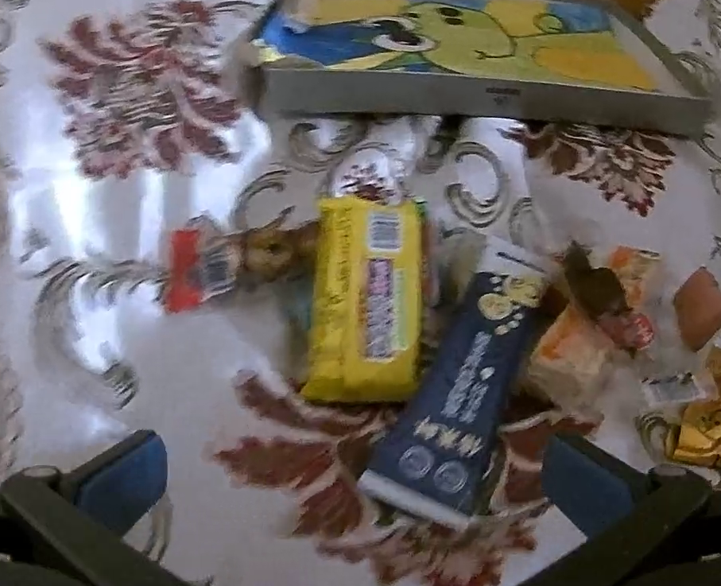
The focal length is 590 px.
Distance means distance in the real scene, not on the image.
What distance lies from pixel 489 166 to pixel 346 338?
171mm

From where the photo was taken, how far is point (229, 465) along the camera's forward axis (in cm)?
21.9

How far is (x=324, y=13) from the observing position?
1.763 feet

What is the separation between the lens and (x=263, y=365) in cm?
27.6

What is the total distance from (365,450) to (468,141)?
239mm

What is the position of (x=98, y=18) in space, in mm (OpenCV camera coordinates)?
(-199, -208, 381)

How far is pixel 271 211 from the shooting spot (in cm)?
37.7

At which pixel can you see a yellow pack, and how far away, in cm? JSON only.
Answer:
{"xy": [367, 311], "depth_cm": 27.9}

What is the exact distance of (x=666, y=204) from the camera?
369 mm

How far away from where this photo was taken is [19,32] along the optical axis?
0.336 metres

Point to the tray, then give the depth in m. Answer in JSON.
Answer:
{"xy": [470, 99], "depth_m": 0.398}

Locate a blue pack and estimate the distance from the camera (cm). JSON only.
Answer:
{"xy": [458, 378], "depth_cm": 25.5}

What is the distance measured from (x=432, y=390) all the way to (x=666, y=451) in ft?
0.354

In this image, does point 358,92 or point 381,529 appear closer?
point 381,529

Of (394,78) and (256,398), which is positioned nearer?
(256,398)

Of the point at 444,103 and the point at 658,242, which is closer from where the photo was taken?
the point at 658,242

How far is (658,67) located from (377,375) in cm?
41.9

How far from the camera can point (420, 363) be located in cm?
27.6

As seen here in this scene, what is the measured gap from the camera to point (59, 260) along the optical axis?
0.258 metres

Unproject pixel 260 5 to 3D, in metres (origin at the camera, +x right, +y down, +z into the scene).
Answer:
(-0.086, -0.248, 0.461)
